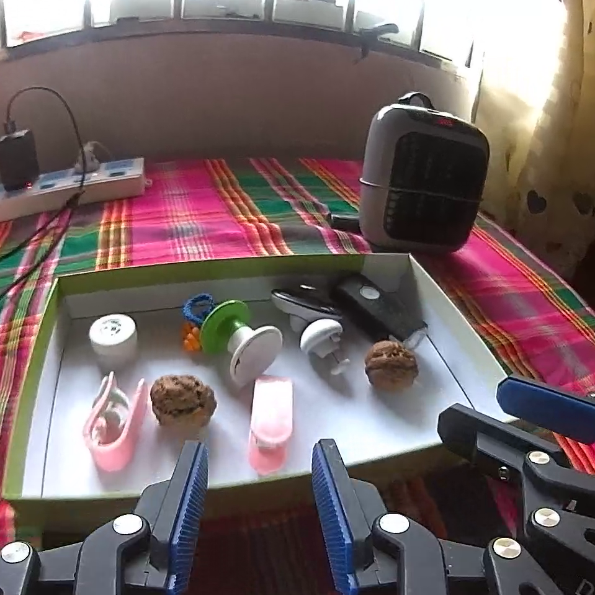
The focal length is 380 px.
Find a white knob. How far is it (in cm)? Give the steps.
Location: (321, 339)
Opposite edges: (319, 356), (341, 326)
Size in the image = sqrt((341 - 319)**2 + (356 - 326)**2) = 37 px
True size ~ 2.1 cm
Depth = focal length * true size / size in the image = 380 * 2.1 / 37 = 21.6 cm
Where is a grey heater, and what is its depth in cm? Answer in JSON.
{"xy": [423, 186], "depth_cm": 27.5}
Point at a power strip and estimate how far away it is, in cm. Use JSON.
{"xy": [60, 189], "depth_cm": 34.6}
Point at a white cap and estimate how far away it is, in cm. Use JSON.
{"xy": [114, 335], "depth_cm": 19.6}
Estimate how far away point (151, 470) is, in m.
0.163
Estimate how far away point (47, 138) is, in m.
0.448
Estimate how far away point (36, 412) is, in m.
0.158
